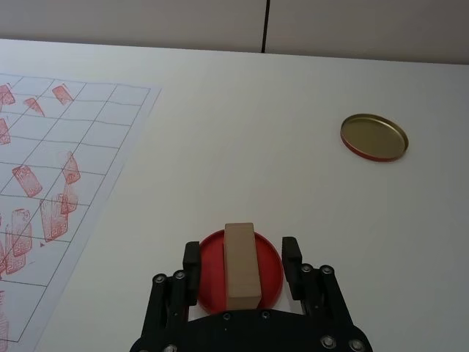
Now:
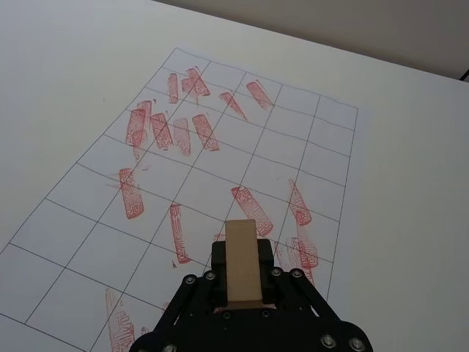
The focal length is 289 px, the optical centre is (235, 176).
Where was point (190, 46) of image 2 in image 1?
[7, 69]
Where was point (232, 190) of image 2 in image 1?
[13, 170]
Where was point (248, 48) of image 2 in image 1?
[62, 62]
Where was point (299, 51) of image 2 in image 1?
[108, 58]
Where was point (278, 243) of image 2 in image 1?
[43, 200]
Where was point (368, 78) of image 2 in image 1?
[165, 67]
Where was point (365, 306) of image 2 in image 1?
[115, 236]
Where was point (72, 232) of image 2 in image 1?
out of view
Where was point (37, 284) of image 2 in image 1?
out of view
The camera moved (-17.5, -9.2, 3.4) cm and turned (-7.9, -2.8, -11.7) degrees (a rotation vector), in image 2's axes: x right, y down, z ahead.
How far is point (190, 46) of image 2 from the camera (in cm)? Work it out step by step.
In image 1: (7, 69)
Lens distortion: small
Corrected for the turn = (7, 69) rotated by (7.9, 2.8, 11.7) degrees = (44, -20)
Shift in x = 44 - 190 = -146 px
Pixels from centre = 44 - 235 = -191 px
Depth = (focal length × move right - pixels from centre × move ahead) / shift = (289 × (-17.5) - (-191) × 3.4) / (-146) = (-5057.5 - (-649.4)) / (-146) = -4408.1 / (-146) = 30.2 cm
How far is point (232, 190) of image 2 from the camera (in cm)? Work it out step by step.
In image 1: (13, 170)
Lens distortion: small
Corrected for the turn = (13, 170) rotated by (7.9, 2.8, 11.7) degrees = (40, 88)
Shift in x = 40 - 232 = -192 px
Pixels from centre = 40 - 235 = -195 px
Depth = (focal length × move right - pixels from centre × move ahead) / shift = (289 × (-17.5) - (-195) × 3.4) / (-192) = (-5057.5 - (-663)) / (-192) = -4394.5 / (-192) = 22.9 cm
